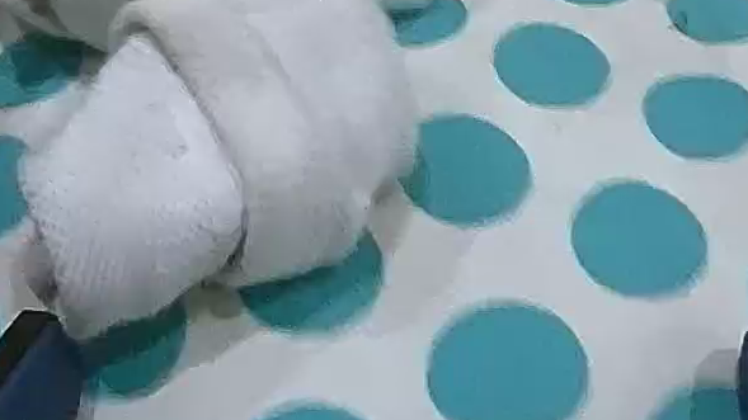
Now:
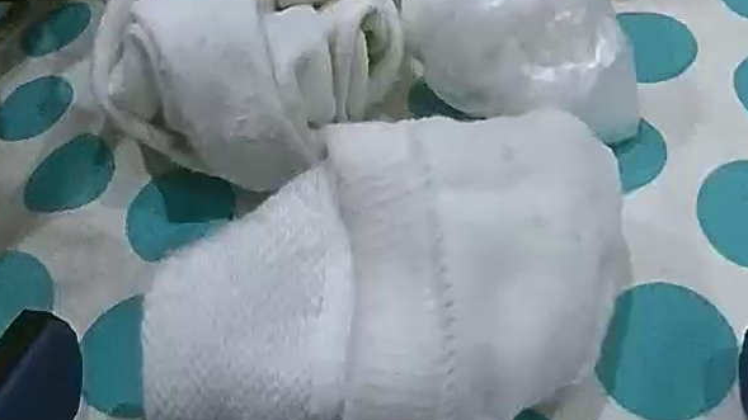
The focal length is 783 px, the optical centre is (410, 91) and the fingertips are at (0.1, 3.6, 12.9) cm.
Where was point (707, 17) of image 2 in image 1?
out of view
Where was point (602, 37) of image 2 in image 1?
out of view
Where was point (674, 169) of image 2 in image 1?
[473, 28]
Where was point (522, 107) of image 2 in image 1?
out of view
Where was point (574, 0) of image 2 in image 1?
out of view
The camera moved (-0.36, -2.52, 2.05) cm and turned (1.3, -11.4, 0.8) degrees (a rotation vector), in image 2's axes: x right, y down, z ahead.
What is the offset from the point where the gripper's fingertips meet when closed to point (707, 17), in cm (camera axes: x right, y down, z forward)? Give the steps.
Same point in image 1: out of view, so can't triangulate
Depth by eye ≈ 17.6 cm
Right of the camera ≈ 7.1 cm
Down from the camera ≈ -1.8 cm
From the fingertips = (right, down, depth) − fingertips = (7.1, -1.8, 17.6) − (0.1, 3.6, 12.9) = (7.0, -5.4, 4.7) cm
Between the fingers? no
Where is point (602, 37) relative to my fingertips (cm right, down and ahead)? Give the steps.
Same point in image 1: out of view, so can't triangulate
Depth by eye ≈ 14.0 cm
Right of the camera = (x − centre x) × depth ÷ focal length = (602 − 410) × 14.0 ÷ 783 = 3.4 cm
Down from the camera = (y − centre y) × depth ÷ focal length = (37 − 91) × 14.0 ÷ 783 = -1.0 cm
From the fingertips = (right, down, depth) − fingertips = (3.4, -1.0, 14.0) − (0.1, 3.6, 12.9) = (3.3, -4.6, 1.1) cm
Between the fingers? no
